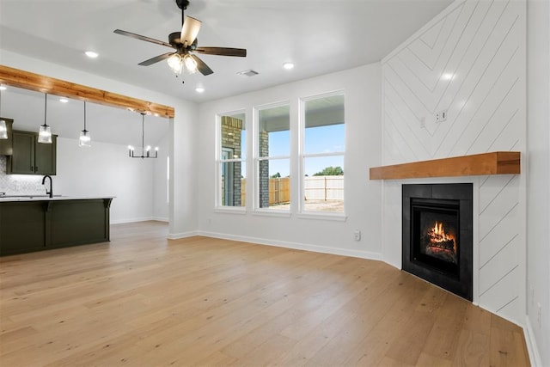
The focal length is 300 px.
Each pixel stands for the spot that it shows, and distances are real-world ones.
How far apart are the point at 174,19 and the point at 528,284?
4076 millimetres

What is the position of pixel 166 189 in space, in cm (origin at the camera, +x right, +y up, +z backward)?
(-357, -20, -973)

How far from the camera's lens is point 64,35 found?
142 inches

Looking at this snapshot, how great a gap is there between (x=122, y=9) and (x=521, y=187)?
13.3 ft

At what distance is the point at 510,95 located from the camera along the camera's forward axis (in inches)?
96.3

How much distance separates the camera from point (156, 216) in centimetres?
1006

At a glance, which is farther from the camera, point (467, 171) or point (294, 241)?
point (294, 241)

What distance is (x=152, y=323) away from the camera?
7.76ft

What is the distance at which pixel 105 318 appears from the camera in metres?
2.46

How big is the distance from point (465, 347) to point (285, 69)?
13.4ft

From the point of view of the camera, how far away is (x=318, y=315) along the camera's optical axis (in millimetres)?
2496

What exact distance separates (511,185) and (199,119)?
5801 mm

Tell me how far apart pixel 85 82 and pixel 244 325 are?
4663 mm

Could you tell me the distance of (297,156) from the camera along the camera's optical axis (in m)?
5.21

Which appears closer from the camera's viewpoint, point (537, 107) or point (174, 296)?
point (537, 107)

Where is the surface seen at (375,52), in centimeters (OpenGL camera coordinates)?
(139, 181, -410)

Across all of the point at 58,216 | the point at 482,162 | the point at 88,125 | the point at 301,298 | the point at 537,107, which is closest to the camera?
the point at 537,107

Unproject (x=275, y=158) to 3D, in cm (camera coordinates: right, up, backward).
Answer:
(1, 47, -557)

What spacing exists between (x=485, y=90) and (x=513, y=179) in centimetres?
83

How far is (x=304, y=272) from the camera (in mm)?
3758

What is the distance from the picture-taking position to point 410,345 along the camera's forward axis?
2.04 metres

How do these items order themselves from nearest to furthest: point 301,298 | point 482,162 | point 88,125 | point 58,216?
point 482,162 < point 301,298 < point 58,216 < point 88,125

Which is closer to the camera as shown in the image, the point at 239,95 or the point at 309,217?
the point at 309,217
